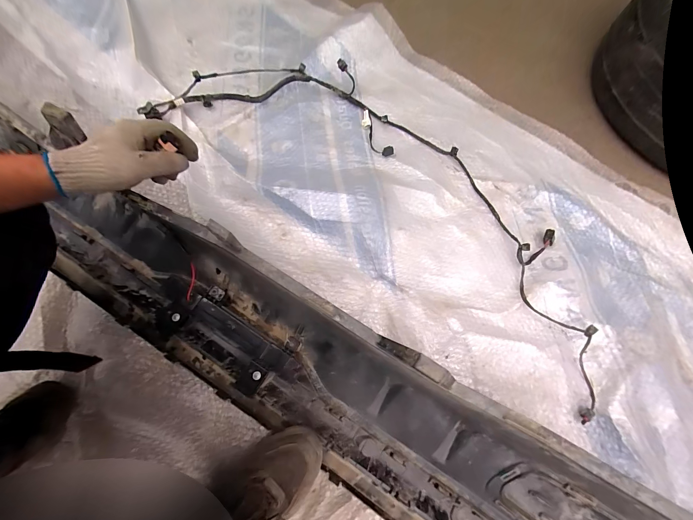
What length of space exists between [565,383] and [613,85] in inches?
27.90

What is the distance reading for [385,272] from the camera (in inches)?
23.04

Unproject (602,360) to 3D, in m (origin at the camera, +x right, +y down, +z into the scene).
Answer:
(0.482, 0.189, 0.549)

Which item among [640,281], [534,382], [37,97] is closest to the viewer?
[534,382]

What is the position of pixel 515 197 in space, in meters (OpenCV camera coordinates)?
(0.383, -0.140, 0.660)

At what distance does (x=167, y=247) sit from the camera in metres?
0.57

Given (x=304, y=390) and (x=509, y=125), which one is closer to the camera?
(x=304, y=390)

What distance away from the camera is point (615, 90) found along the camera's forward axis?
0.69 metres

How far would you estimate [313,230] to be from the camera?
61.3 centimetres

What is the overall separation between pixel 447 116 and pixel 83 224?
849 millimetres

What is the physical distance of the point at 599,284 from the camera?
593 millimetres

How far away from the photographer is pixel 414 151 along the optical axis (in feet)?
2.26

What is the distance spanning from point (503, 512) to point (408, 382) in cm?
23.7

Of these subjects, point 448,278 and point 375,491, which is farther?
point 448,278

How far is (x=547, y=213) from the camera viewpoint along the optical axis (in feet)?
2.13

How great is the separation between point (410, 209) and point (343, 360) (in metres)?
0.34

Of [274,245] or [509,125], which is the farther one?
[509,125]

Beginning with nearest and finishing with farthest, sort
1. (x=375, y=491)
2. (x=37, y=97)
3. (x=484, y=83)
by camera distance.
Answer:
1. (x=375, y=491)
2. (x=37, y=97)
3. (x=484, y=83)

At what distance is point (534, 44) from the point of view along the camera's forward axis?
123.6 cm

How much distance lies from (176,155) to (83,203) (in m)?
0.39

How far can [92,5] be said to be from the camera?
848 mm

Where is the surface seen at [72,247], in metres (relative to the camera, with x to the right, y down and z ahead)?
(-0.528, -0.024, 0.562)

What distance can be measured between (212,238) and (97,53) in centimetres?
79.5
